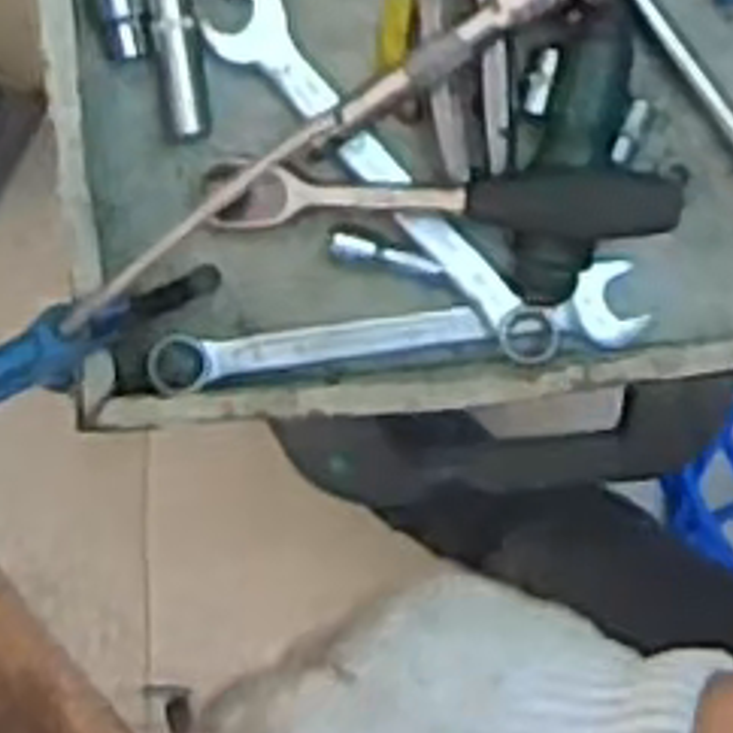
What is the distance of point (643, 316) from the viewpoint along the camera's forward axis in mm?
735

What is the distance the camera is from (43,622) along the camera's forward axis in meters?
1.474

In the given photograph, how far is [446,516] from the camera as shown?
52.78 inches

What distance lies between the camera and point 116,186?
0.738 m

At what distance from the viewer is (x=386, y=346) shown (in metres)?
0.726

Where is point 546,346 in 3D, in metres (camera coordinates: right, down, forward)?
(0.075, -0.008, 0.724)

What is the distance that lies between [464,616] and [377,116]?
0.369 m

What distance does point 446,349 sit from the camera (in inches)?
28.62

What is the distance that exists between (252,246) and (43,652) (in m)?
0.826

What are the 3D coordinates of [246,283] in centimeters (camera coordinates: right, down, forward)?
(-5.1, -3.6, 74.3)

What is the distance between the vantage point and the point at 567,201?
695mm

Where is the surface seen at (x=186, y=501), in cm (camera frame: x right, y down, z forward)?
(-15.2, 11.4, 147.5)

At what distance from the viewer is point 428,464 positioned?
695 mm

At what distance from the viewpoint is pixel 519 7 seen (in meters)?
0.675

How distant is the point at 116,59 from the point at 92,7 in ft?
0.076
